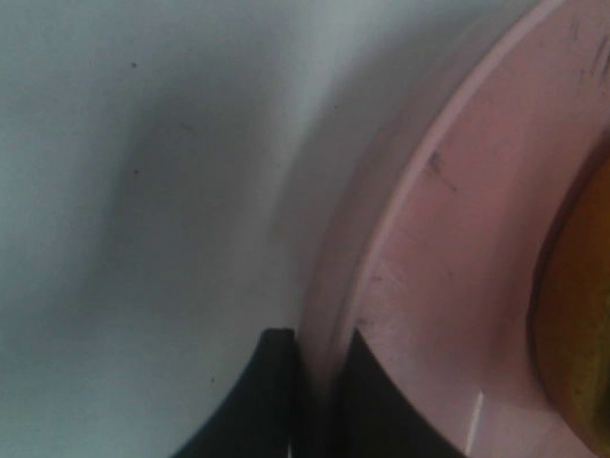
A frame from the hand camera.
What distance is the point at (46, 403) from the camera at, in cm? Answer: That's 13.1 cm.
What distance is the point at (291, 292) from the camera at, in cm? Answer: That's 16.0 cm.
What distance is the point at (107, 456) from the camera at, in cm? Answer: That's 14.0 cm.
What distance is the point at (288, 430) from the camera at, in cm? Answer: That's 9.6 cm.
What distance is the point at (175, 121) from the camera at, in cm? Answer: That's 13.7 cm.
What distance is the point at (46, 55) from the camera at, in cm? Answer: That's 12.1 cm.
